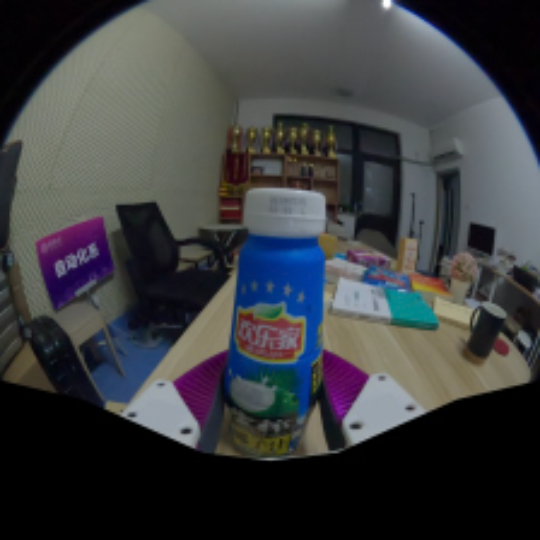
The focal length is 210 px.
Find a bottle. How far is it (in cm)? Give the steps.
Position in the image: (273, 365)
Edge pixels: (233, 318), (322, 328)
Size in pixels = sqrt((322 - 233)^2 + (328 - 318)^2) = 90 px
Actual size ≈ 4.2 cm
Distance from the camera = focal length * actual size / size in pixels = 210 * 4.2 / 90 = 9.8 cm
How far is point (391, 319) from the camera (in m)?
0.375
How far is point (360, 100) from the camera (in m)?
2.599
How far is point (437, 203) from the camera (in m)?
2.943
